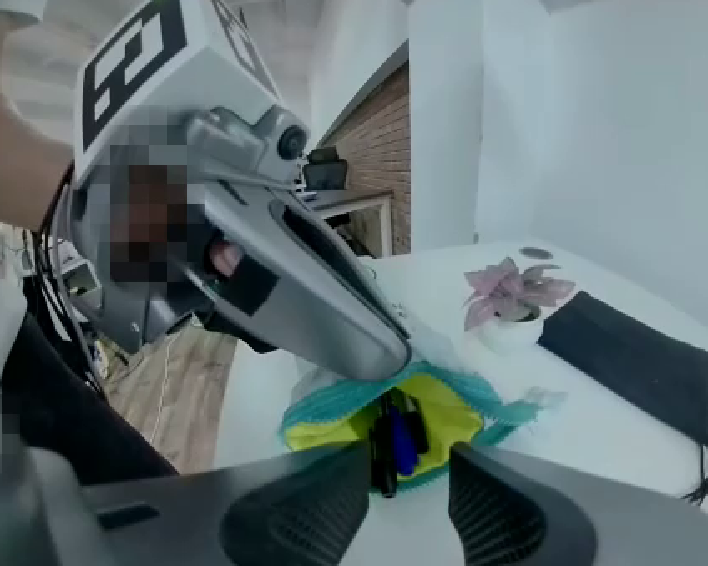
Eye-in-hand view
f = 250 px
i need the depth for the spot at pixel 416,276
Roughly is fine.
38 centimeters

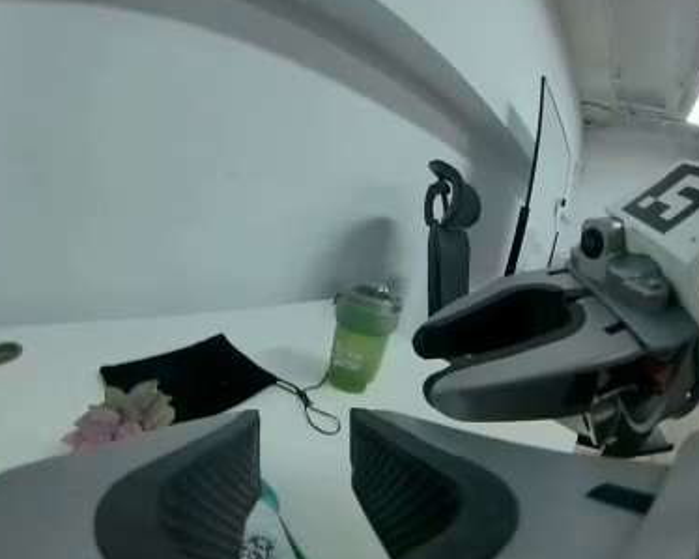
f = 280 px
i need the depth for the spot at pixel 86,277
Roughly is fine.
38 centimeters

